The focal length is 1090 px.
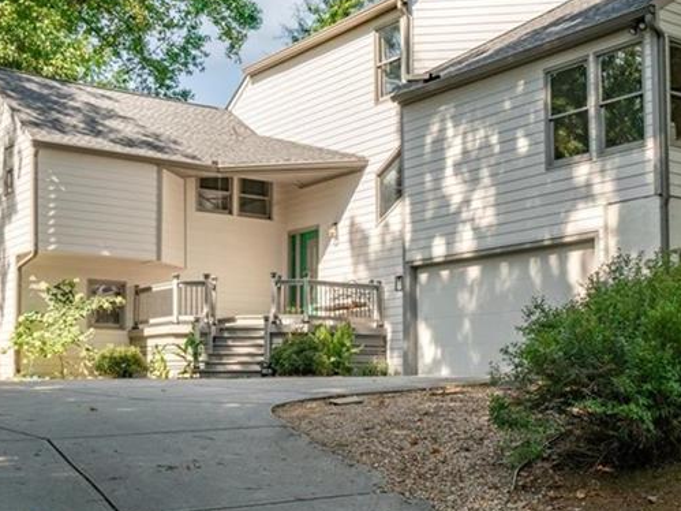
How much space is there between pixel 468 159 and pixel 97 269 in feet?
28.5

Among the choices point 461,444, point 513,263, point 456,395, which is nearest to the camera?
point 461,444

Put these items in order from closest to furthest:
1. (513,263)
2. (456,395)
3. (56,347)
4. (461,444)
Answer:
(461,444)
(456,395)
(513,263)
(56,347)

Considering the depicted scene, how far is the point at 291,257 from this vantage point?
24.1m

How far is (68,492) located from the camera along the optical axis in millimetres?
6778

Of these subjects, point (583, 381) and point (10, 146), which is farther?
point (10, 146)

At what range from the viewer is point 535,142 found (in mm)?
16576

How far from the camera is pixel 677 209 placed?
14.7 metres

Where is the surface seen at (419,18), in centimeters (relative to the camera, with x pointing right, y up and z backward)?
(153, 456, -2073)

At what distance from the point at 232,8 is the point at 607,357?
1076 inches

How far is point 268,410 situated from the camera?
33.7 ft

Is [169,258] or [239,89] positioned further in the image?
[239,89]

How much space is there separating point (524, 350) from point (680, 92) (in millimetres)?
9258

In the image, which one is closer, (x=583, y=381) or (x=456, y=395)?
(x=583, y=381)

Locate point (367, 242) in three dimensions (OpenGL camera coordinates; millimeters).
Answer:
(534, 257, -21212)

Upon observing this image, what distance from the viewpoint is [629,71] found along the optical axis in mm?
15215

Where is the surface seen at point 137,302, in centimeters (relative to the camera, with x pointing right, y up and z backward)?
(-419, -96, -2255)

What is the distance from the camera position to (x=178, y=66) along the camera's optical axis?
33391 millimetres

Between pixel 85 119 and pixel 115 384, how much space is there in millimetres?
10684

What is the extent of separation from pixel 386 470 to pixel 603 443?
1.51 meters

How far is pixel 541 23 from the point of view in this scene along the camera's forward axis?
18781 mm

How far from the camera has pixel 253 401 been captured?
11120 mm

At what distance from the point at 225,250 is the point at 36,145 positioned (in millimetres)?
4630
